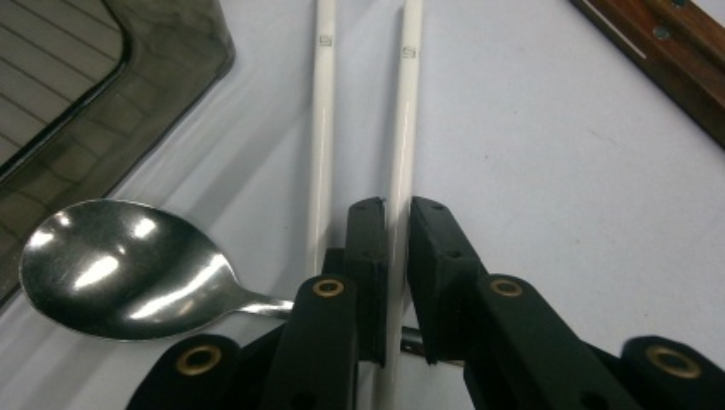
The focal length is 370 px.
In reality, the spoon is 3 centimeters wide.
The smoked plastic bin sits 11 centimeters from the camera.
